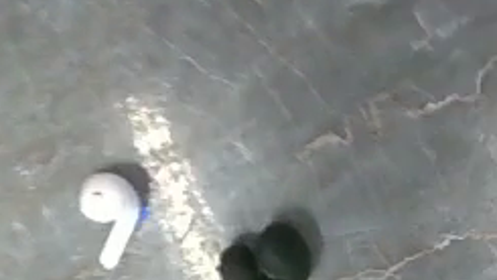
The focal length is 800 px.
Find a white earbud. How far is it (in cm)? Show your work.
Pixel: (108, 199)
Opposite edges: (98, 172), (125, 245)
Span in pixels = √((125 - 98)² + (245 - 172)²) = 78 px
Real span ≈ 2.4 cm
Depth = focal length × real span / span in pixels = 800 × 2.4 / 78 = 24.6 cm
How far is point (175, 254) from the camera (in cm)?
24.8
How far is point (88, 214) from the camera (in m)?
0.243
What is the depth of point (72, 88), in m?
0.243
